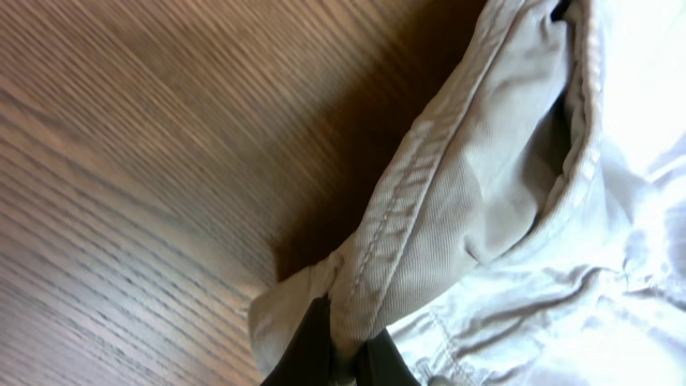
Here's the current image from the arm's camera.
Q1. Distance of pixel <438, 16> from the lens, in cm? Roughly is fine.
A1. 21 centimetres

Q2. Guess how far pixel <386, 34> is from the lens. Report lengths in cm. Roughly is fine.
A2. 20 centimetres

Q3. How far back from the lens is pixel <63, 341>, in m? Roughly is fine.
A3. 0.19 metres

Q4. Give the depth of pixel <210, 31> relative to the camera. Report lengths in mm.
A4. 180 millimetres

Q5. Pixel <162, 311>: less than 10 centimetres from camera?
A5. nope

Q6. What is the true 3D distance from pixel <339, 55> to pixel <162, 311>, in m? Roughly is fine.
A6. 0.18 metres

